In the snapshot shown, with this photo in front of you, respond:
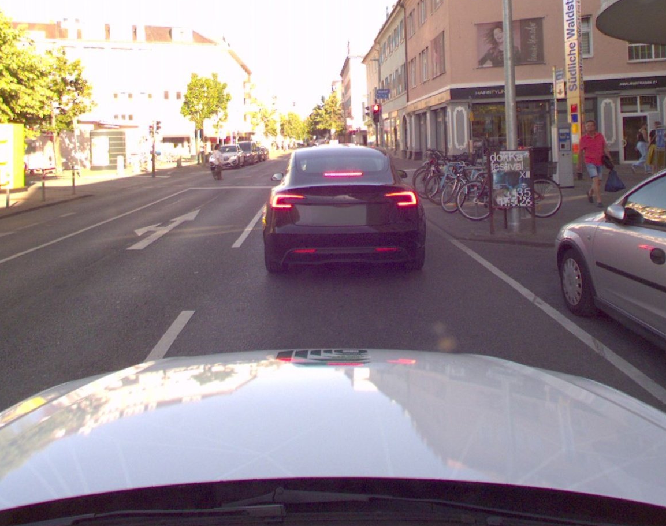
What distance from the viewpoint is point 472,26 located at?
25.4 meters

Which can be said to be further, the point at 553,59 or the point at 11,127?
the point at 553,59

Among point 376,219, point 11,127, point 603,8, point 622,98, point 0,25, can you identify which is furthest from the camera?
point 622,98

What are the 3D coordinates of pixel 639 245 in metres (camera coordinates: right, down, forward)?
(2.04, -0.14, 3.88)

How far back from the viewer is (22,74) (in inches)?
791

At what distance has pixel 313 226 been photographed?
226 inches

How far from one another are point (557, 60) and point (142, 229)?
71.0ft

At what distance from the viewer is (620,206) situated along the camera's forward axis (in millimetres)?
4152

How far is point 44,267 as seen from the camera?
728 cm

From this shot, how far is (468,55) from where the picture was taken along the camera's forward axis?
25.8 metres

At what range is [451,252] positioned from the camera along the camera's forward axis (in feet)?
24.7

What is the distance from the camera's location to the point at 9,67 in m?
19.7

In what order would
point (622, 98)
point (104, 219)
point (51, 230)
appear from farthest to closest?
point (622, 98) > point (104, 219) > point (51, 230)

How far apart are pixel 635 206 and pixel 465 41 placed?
24.1 metres

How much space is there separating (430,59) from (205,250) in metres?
26.1

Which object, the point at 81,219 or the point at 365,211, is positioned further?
the point at 81,219

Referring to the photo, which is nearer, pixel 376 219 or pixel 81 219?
pixel 376 219

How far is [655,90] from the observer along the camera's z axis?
2371 cm

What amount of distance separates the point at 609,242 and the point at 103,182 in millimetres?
24553

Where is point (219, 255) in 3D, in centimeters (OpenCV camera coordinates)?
(-154, -13, 763)

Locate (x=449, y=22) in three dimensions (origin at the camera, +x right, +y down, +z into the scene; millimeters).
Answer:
(5684, -11424, 25650)

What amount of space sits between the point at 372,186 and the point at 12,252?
6069 mm

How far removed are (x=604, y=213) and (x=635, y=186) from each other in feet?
0.93
